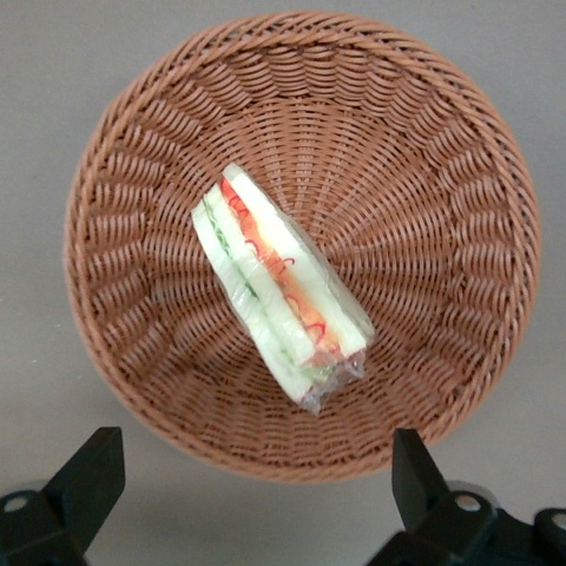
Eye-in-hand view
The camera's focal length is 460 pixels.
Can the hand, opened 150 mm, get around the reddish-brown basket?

No

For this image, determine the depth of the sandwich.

Around 242 mm

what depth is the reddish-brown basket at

Around 316 mm

